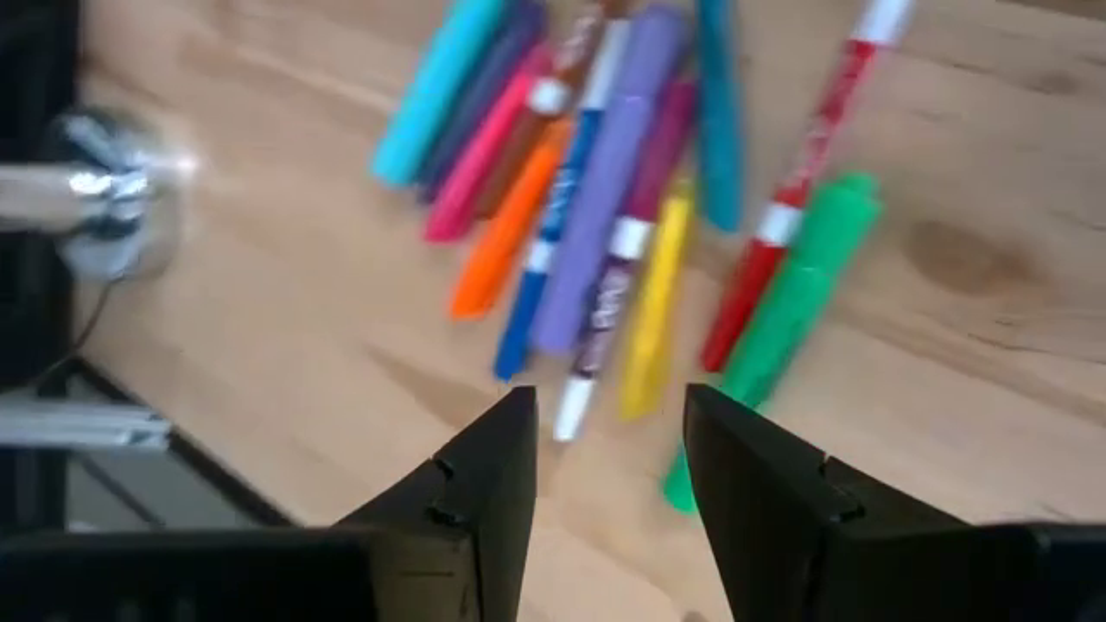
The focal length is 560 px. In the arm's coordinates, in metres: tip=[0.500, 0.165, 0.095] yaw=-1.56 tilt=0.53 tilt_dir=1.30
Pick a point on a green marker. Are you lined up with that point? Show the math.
Green marker: at (842, 215)
Where the gripper would land: (728, 318)
Offset right in the picture ~ 0.030 m
Offset up in the picture ~ 0.034 m
Picture right, in the arm's axes = (cos(yaw), sin(yaw)) = (cos(-1.56), sin(-1.56)) = (0.011, -1.000)
Picture up, in the arm's axes = (-sin(yaw), cos(yaw)) = (1.000, 0.011)
Move = offset right * picture right + offset up * picture up = 0.030 * (0.011, -1.000) + 0.034 * (1.000, 0.011) = (0.034, -0.030) m
Goal = tip + move = (0.500, 0.165) + (0.034, -0.030) = (0.534, 0.135) m
Length of the move = sqrt(0.034**2 + (-0.030)**2) = 0.045 m
Lined up (within 0.02 m)? 0.045 >= 0.02, so no
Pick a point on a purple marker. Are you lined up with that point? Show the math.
Purple marker: at (659, 35)
Where the gripper would land: (728, 318)
Offset right in the picture ~ -0.026 m
Offset up in the picture ~ 0.087 m
Picture right, in the arm's axes = (cos(yaw), sin(yaw)) = (cos(-1.56), sin(-1.56)) = (0.011, -1.000)
Picture up, in the arm's axes = (-sin(yaw), cos(yaw)) = (1.000, 0.011)
Move = offset right * picture right + offset up * picture up = -0.026 * (0.011, -1.000) + 0.087 * (1.000, 0.011) = (0.087, 0.027) m
Goal = tip + move = (0.500, 0.165) + (0.087, 0.027) = (0.587, 0.192) m
Length of the move = sqrt(0.087**2 + 0.027**2) = 0.091 m
Lined up (within 0.02 m)? 0.091 >= 0.02, so no
